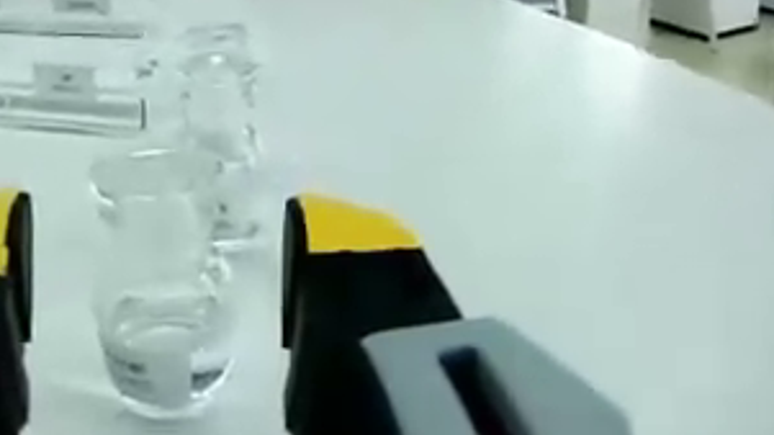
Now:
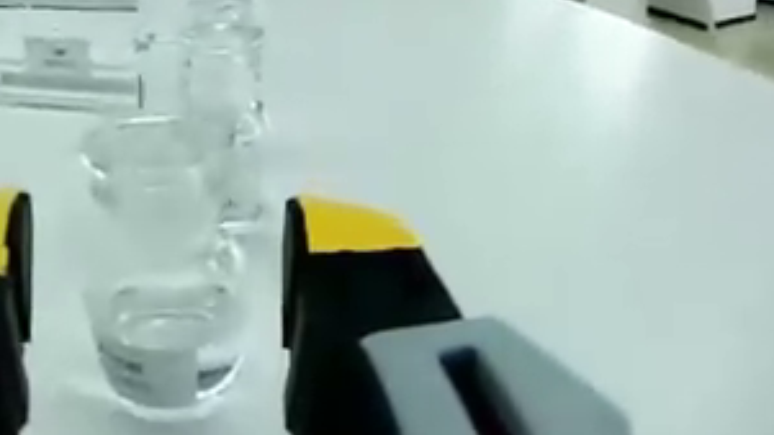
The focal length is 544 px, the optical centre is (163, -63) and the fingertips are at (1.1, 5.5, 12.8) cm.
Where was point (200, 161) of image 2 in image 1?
[193, 189]
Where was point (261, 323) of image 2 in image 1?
[250, 328]
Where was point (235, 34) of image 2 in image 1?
[230, 69]
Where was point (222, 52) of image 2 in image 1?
[218, 86]
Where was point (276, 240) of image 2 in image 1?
[273, 244]
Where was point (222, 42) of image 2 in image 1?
[218, 77]
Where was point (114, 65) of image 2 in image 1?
[118, 90]
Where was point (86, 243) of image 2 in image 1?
[93, 260]
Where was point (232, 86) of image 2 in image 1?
[227, 113]
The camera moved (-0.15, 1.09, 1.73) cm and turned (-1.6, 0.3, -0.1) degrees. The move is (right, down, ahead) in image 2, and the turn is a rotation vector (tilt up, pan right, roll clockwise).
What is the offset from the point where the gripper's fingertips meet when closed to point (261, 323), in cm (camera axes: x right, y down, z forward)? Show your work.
Same point in image 1: (250, 328)
Lens distortion: too large to triangulate
Estimated depth ≈ 15.5 cm
Right of the camera ≈ 3.5 cm
Down from the camera ≈ 13.7 cm
From the fingertips = (right, down, depth) - fingertips = (3.5, 13.7, 15.5) - (1.1, 5.5, 12.8) = (2.4, 8.2, 2.7) cm
Between the fingers? no
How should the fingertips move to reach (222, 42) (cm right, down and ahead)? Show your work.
Same point in image 1: (218, 77)
Lens distortion: too large to triangulate
Estimated depth ≈ 22.9 cm
Right of the camera = (x - centre x) · depth / focal length = (222 - 163) · 22.9 / 544 = 2.5 cm
Down from the camera = (y - centre y) · depth / focal length = (42 - (-63)) · 22.9 / 544 = 4.4 cm
From the fingertips = (right, down, depth) - fingertips = (2.5, 4.4, 22.9) - (1.1, 5.5, 12.8) = (1.4, -1.1, 10.1) cm
Between the fingers? no
